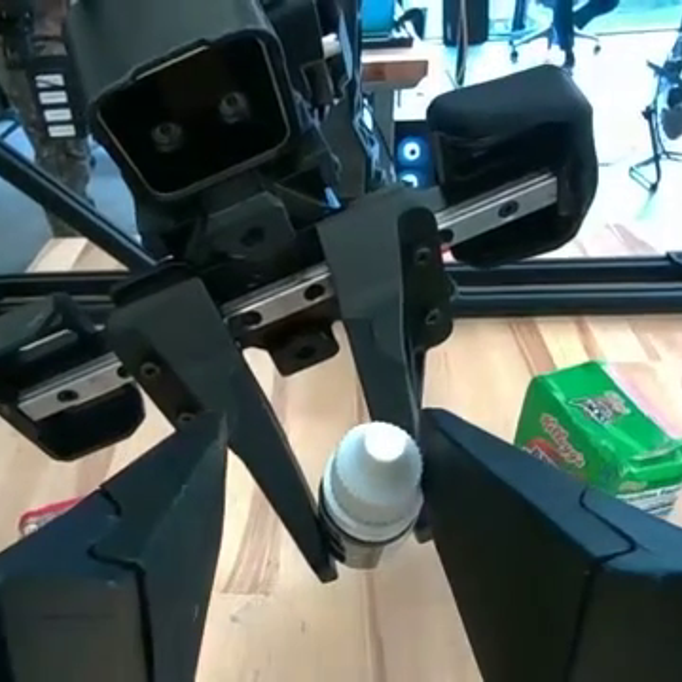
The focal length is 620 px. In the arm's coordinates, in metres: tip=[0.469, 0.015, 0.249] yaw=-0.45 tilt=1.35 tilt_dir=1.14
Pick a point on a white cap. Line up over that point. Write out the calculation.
White cap: at (376, 465)
Where the gripper would land: (338, 451)
Gap right in the image ≈ 0.006 m
Gap up in the image ≈ -0.007 m
Image right, in the arm's axes = (cos(yaw), sin(yaw)) = (cos(-0.45), sin(-0.45)) = (0.900, -0.435)
Image up, in the arm's axes = (-sin(yaw), cos(yaw)) = (0.435, 0.900)
Move = gap right * image right + gap up * image up = 0.006 * (0.900, -0.435) + (-0.007) * (0.435, 0.900) = (0.002, -0.009) m
Target = tip + move = (0.469, 0.015) + (0.002, -0.009) = (0.471, 0.006) m
Length of the move = sqrt(0.002^2 + (-0.009)^2) = 0.009 m
Lined up to begin with (within 0.02 m)? 0.009 < 0.02, so yes
